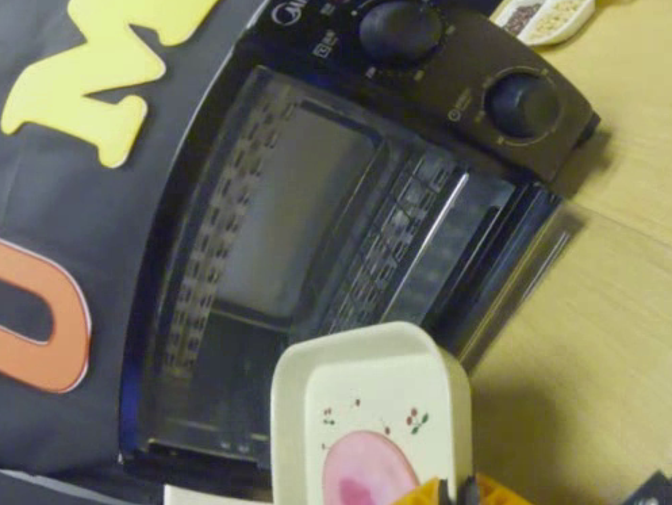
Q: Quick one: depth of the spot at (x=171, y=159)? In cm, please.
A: about 59.6 cm
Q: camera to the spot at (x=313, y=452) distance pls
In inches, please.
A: about 8.3 in
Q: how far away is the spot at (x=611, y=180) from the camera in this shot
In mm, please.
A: about 199 mm
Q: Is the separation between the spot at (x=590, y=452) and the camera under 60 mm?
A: nope
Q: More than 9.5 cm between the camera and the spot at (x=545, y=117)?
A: yep
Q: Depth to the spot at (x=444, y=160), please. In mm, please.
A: about 215 mm
